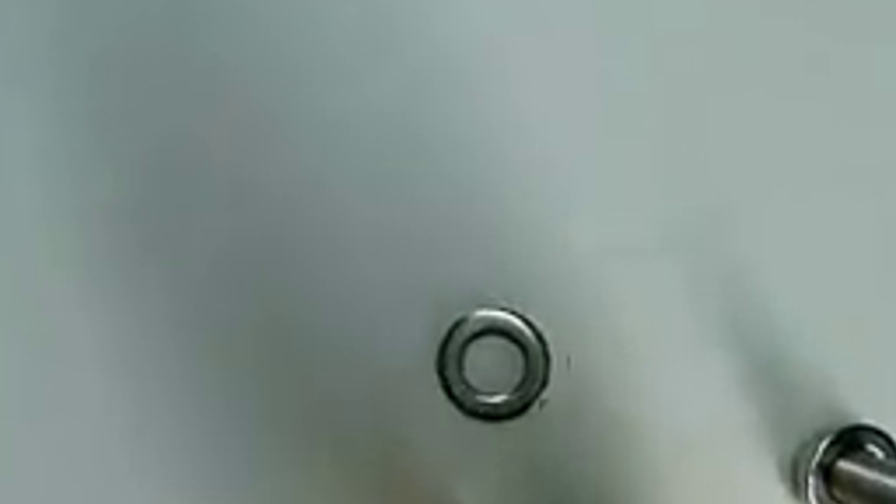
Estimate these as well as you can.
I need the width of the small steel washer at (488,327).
~2.0 centimeters
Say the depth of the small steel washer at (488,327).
~13.3 centimeters
